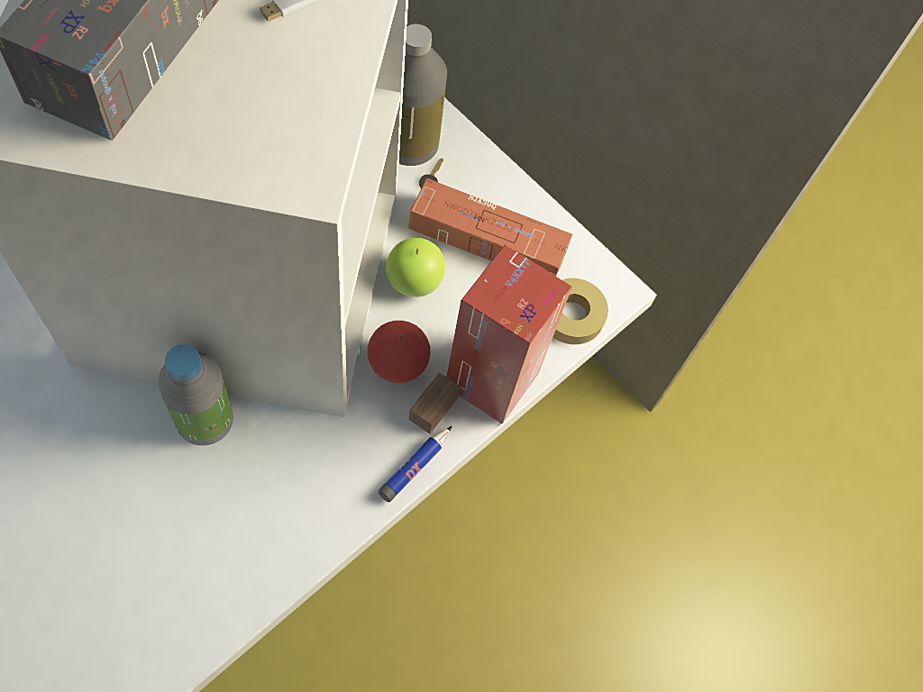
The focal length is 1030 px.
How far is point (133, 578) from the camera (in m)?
0.950
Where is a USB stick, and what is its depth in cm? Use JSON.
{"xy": [283, 7], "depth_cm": 78.0}
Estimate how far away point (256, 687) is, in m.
1.656
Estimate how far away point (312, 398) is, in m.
1.006
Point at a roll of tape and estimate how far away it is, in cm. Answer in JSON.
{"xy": [592, 309], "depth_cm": 109.4}
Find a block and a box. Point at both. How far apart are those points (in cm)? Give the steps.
Block: at (434, 403), depth ~ 102.3 cm
Box: at (485, 226), depth ~ 110.5 cm
Difference across the image ~ 19.3 cm
Depth difference = 110.5 - 102.3 = 8.2 cm
Distance = sqrt(difference across the image**2 + depth difference**2) = sqrt(19.3**2 + 8.2**2) = 21.0 cm
